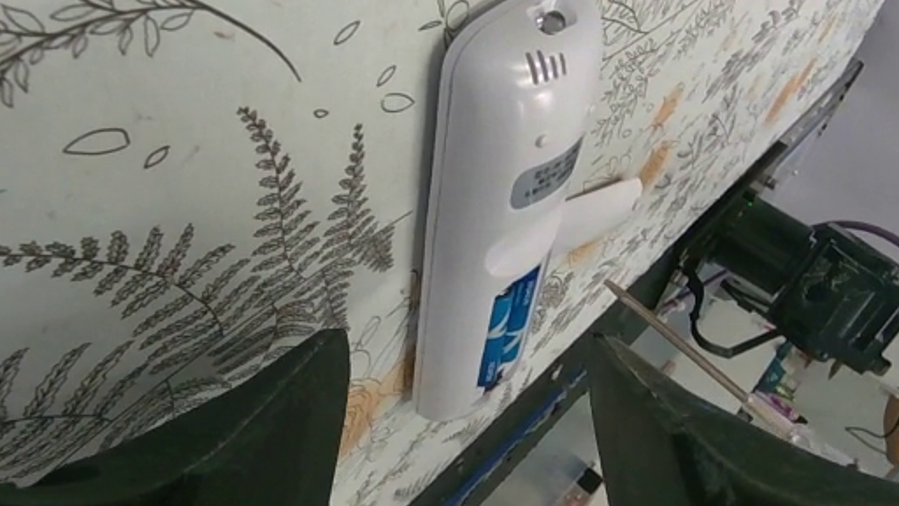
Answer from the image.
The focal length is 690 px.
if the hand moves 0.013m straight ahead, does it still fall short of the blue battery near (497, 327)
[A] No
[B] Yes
B
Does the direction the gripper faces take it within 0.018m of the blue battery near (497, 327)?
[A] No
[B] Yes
A
